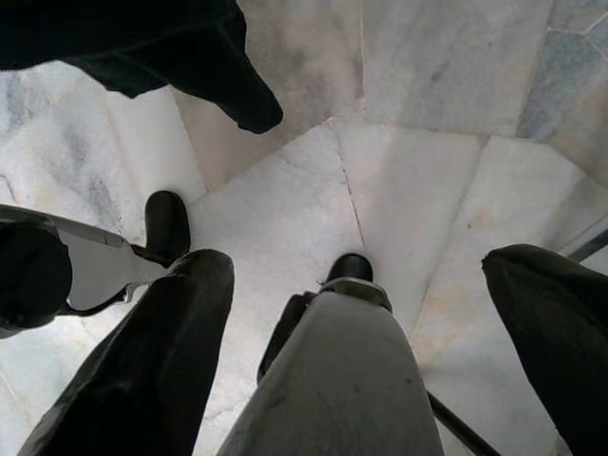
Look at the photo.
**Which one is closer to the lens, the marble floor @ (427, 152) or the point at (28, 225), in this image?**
The point at (28, 225).

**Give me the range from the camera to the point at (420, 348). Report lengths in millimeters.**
Around 592 mm.

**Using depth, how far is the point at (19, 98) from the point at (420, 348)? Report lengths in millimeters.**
Around 783 mm.

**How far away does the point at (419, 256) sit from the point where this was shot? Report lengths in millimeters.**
Around 592 mm.

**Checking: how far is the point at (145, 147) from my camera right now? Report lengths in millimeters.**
Around 637 mm.

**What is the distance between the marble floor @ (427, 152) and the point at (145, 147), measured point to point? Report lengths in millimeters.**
Around 454 mm.

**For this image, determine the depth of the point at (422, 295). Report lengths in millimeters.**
Around 592 mm.

